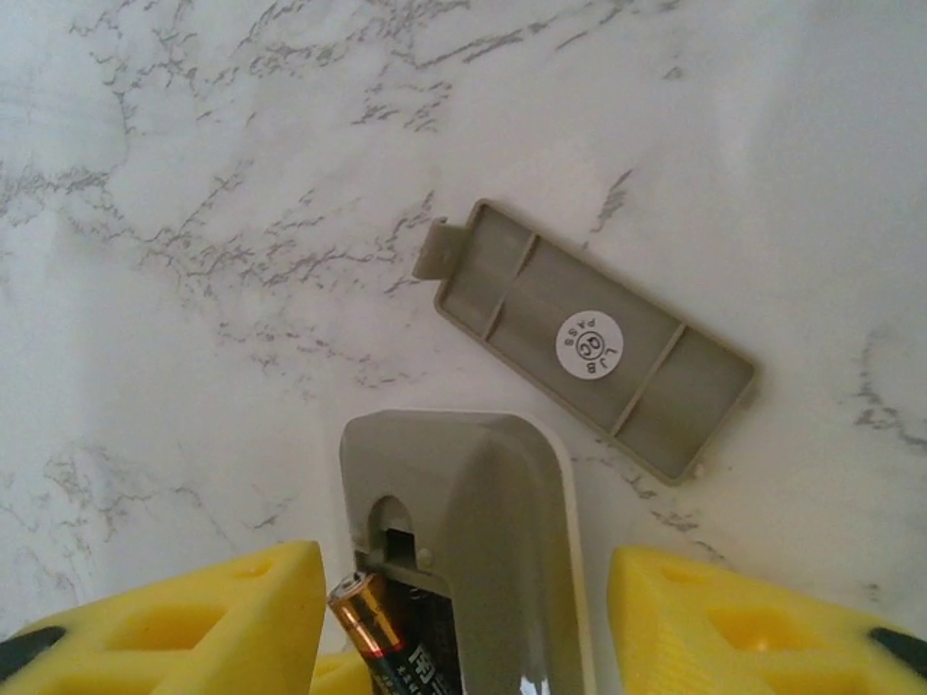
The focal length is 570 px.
Find the gripper displacement, left-right and up-down in the camera view, that aligns it with the battery seen at (400, 665). I need it in millimetres.
Left: 12 mm, down: 20 mm.

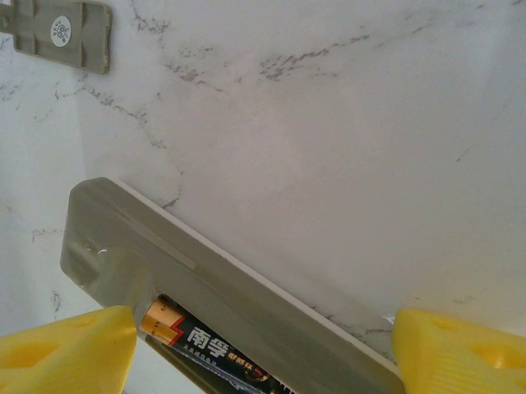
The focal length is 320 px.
Find the gripper displacement, left-right and up-down in the camera view, that aligns it with the detached grey battery cover seen at (66, 32). I need it in millimetres.
Left: 76 mm, up: 79 mm.

